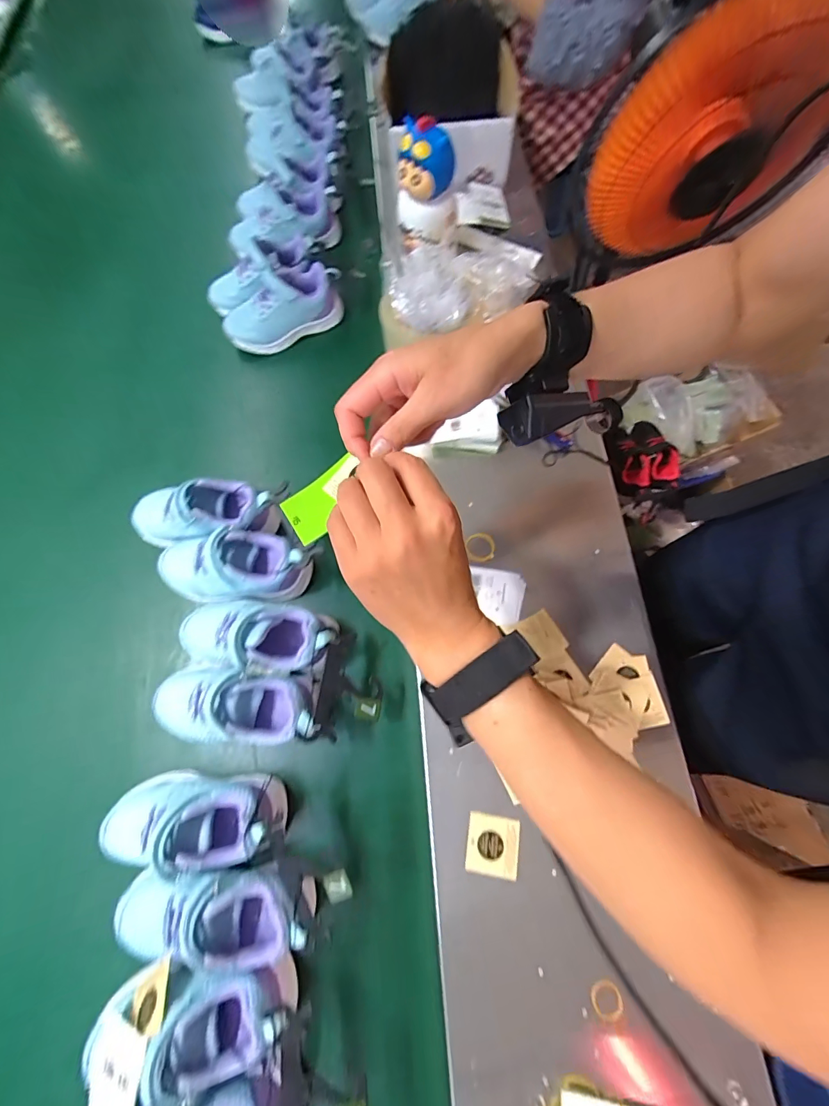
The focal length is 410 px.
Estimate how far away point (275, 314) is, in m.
0.549
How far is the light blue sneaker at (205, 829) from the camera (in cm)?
37.4
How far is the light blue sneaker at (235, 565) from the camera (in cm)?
45.2
